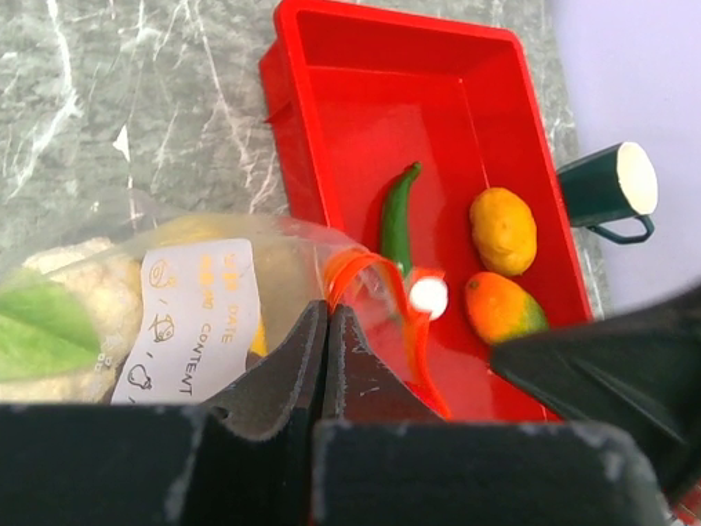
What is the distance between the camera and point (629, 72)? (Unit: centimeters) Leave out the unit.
71.6
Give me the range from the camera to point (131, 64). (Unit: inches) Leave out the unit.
15.6
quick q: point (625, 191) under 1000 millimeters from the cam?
yep
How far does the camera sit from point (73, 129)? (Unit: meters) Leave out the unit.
0.365
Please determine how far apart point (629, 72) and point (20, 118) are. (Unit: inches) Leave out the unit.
28.2
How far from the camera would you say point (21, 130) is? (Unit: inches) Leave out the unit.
13.6
